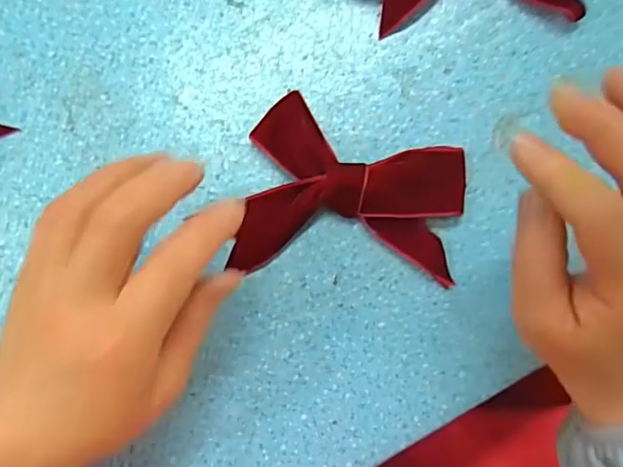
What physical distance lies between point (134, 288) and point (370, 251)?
0.442ft

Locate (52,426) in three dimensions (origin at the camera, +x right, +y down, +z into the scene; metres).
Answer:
(-0.098, 0.073, 0.209)

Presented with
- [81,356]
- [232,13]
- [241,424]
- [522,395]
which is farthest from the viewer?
[522,395]

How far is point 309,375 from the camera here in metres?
0.29

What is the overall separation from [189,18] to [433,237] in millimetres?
182

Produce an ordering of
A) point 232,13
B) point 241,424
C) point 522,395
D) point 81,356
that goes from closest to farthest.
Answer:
point 81,356 → point 241,424 → point 232,13 → point 522,395

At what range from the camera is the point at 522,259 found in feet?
0.76

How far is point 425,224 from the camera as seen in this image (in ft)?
0.99

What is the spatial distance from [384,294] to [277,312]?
5.8 centimetres

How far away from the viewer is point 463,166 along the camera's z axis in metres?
0.31

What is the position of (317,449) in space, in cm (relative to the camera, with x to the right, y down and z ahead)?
(0.3, 11.2, 28.5)

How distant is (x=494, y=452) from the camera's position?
401 millimetres

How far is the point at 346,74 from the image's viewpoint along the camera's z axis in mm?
312

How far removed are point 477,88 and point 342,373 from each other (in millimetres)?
176

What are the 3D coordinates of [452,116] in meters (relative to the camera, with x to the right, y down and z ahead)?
(0.080, -0.066, 0.312)

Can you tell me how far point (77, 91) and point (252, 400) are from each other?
192 millimetres

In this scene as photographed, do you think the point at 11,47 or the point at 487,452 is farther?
the point at 487,452

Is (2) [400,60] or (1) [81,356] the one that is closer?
(1) [81,356]

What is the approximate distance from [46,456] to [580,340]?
0.22 m

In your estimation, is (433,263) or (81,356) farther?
(433,263)

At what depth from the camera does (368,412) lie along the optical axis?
28.9cm

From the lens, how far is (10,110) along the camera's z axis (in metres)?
0.30

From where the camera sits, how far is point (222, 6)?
12.37 inches
